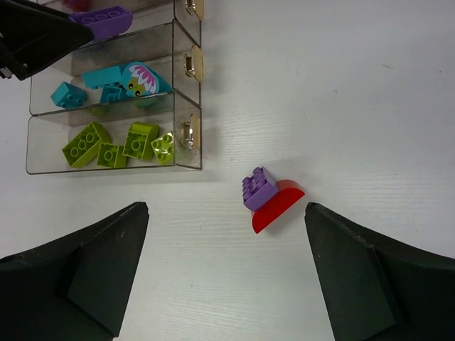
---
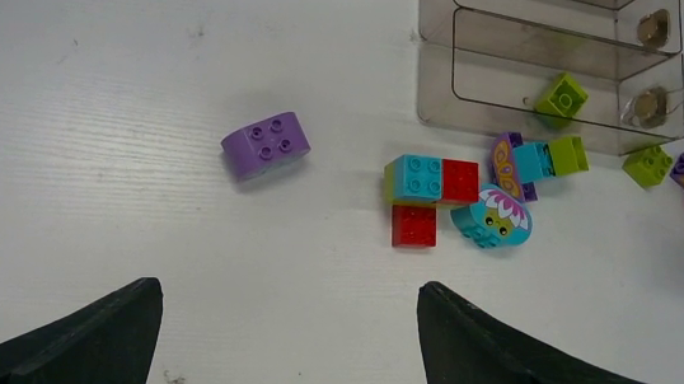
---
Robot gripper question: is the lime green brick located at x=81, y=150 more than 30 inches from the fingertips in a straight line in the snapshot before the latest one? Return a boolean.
False
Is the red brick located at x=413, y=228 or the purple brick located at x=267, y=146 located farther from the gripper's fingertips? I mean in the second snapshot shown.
red brick
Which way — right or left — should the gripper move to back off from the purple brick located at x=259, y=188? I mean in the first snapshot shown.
left
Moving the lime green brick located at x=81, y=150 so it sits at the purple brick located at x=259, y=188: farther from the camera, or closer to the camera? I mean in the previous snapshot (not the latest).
closer
